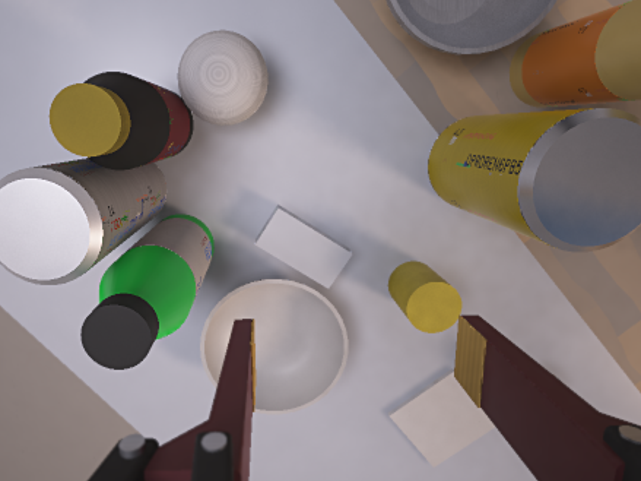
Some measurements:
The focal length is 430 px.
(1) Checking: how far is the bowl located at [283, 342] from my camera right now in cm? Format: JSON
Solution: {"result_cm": 34.1}
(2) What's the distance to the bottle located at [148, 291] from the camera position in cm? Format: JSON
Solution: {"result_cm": 19.2}
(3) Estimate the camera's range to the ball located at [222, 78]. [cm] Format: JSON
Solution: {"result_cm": 23.6}
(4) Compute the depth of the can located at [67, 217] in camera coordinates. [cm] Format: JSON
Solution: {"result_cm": 17.1}
